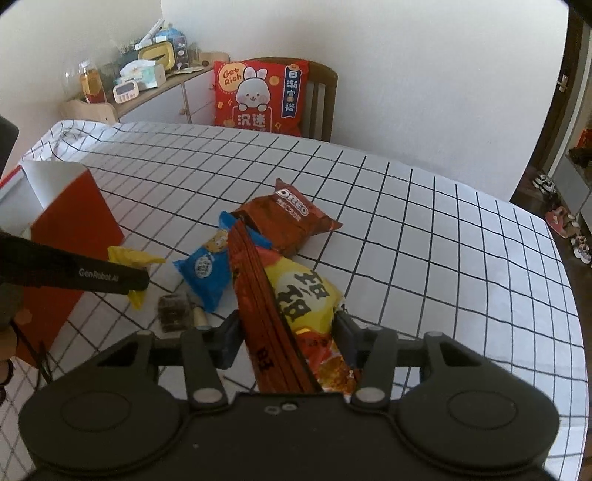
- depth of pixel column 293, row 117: 91cm.
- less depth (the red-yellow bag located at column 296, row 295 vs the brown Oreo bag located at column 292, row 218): The red-yellow bag.
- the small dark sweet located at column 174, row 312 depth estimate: 21cm.
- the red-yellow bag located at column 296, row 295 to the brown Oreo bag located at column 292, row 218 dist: 15cm.
